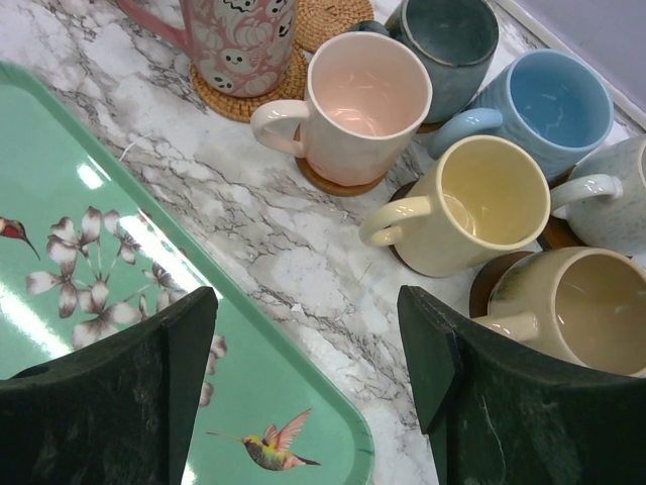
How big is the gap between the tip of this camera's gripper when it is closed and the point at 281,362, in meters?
0.172

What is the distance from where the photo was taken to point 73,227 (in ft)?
0.996

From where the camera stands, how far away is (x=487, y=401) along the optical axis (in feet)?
0.237

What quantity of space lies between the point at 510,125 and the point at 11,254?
383 mm

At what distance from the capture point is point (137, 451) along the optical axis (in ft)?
0.276

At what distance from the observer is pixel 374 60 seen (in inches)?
11.66

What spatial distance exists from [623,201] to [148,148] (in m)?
0.382

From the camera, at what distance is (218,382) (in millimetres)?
292

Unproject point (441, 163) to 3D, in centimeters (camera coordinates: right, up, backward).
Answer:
(7.5, 5.2, -25.6)

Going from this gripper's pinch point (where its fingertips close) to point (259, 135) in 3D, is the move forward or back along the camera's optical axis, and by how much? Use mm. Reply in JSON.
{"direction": "forward", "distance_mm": 131}

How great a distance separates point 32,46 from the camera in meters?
0.341

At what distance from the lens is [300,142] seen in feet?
1.073

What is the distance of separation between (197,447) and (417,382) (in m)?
0.221

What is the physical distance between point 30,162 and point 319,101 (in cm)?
23.4

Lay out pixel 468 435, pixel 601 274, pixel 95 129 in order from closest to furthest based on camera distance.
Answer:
pixel 468 435
pixel 601 274
pixel 95 129

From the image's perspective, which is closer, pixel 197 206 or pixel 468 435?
pixel 468 435

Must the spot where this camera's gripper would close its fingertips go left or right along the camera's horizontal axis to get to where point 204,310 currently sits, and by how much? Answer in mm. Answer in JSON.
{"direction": "left", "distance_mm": 34}

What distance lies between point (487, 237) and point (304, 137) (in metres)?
0.167

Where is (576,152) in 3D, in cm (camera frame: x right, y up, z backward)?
(18.7, 6.8, -29.1)

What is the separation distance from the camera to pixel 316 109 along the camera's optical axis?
0.860ft

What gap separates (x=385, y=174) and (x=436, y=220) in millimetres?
109

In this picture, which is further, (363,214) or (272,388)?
(363,214)

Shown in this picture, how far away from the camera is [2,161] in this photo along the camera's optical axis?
0.308 metres

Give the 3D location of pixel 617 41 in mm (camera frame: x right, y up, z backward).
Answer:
(314, 217, -422)

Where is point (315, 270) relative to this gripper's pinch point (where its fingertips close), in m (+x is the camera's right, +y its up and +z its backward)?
(-0.001, -0.003, -0.181)

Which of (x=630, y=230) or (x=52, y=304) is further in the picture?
(x=630, y=230)

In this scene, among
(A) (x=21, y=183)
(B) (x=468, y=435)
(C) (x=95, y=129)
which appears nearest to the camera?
(B) (x=468, y=435)
